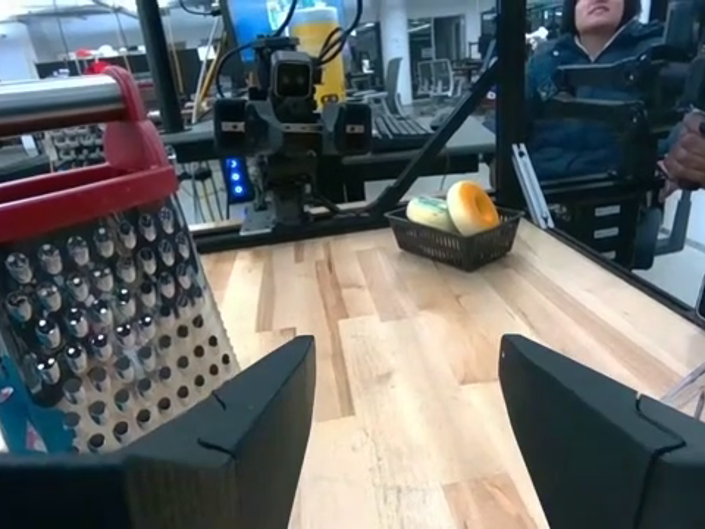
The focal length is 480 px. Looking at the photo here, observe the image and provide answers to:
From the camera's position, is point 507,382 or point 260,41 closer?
point 507,382

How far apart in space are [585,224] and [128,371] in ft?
2.500

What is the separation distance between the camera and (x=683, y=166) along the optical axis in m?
0.518

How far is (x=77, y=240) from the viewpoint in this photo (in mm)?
234

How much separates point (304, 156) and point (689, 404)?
56.4 centimetres

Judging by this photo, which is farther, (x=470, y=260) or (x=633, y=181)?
(x=633, y=181)

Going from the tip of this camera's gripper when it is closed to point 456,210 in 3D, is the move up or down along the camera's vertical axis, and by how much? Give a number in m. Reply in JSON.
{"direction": "up", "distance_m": 0.084}

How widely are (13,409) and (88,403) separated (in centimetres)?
3.2

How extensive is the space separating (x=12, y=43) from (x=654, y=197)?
536.9 centimetres

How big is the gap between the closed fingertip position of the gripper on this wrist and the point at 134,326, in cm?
20.0

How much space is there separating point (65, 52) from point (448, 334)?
206.49 inches

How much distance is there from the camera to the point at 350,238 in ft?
2.413

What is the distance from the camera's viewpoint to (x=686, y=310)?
1.428 feet

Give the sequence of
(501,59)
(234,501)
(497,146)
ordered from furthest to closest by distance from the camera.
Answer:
(497,146) > (501,59) > (234,501)

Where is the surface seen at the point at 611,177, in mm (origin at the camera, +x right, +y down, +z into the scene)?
(458, -155, 824)

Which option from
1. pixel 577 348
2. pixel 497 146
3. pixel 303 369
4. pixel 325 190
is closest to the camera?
pixel 303 369

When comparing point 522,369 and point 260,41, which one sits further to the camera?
point 260,41

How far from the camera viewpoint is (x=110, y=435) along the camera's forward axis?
25.4cm

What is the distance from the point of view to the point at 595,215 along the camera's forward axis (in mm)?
797

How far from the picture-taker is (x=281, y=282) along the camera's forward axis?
609 mm

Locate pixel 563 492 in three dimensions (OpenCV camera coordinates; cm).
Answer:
(3.6, 3.9, 7.9)

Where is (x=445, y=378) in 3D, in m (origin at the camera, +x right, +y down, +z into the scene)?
(0.077, 0.093, 0.388)

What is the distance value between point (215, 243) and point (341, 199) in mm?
398

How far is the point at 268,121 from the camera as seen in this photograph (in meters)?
0.530

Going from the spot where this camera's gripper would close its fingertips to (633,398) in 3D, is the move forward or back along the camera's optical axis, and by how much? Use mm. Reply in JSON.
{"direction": "back", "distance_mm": 37}

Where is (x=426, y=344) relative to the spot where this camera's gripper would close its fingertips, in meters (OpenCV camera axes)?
(0.055, 0.054, 0.330)

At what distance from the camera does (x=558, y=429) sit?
0.261 ft
